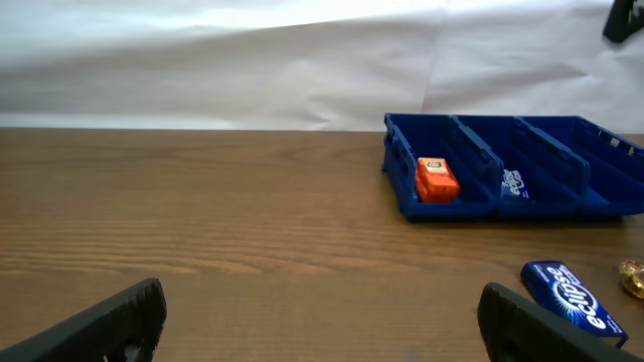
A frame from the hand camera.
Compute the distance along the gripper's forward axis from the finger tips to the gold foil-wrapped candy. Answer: around 19.2 cm
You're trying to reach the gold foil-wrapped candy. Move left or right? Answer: right
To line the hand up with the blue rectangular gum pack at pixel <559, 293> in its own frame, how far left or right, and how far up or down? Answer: 19.9 cm to the right, 13.3 cm down
